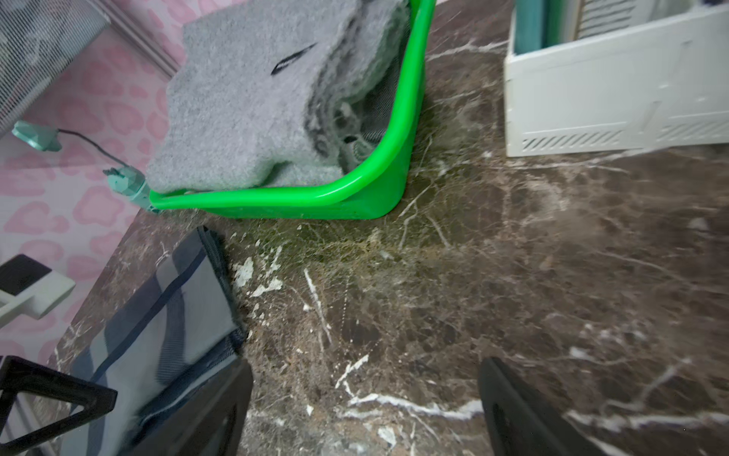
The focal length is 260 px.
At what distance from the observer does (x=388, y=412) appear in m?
0.194

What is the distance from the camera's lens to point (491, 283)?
0.199 m

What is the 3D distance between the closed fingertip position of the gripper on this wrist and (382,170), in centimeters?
12.0

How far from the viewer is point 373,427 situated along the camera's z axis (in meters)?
0.194

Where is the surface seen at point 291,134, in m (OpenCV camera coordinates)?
(-0.045, -0.056, 0.164)

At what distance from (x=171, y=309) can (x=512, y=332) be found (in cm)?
40.1

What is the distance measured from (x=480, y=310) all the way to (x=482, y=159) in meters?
0.135

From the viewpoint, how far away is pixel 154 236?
515 millimetres

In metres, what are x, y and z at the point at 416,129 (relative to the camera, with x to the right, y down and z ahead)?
(0.066, -0.111, 0.305)

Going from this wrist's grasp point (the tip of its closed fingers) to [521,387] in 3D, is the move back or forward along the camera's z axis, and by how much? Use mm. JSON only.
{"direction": "back", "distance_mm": 19}

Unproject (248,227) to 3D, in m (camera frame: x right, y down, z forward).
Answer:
(-0.168, -0.003, 0.379)

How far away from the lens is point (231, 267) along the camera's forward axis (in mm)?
358

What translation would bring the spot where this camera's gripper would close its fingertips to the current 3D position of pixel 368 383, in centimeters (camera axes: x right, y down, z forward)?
(0.5, 6.8, 11.4)

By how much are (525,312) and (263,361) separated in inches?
9.68

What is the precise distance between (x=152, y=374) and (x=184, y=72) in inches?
14.35

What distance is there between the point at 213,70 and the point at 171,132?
0.090m

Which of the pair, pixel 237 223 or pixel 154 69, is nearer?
pixel 237 223

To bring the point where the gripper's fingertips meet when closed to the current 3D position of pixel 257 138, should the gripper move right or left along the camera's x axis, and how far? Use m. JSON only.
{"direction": "left", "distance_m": 0.075}

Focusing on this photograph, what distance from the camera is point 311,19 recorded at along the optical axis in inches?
9.24

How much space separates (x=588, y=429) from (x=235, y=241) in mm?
403

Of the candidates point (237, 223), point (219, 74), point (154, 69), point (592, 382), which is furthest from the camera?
point (154, 69)

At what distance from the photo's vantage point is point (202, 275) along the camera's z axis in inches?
13.65

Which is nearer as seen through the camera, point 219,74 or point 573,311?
point 573,311

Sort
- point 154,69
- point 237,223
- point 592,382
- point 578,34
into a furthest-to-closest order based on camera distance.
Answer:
point 154,69, point 237,223, point 578,34, point 592,382

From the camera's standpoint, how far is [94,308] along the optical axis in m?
0.502

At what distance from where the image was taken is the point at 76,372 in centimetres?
38.7
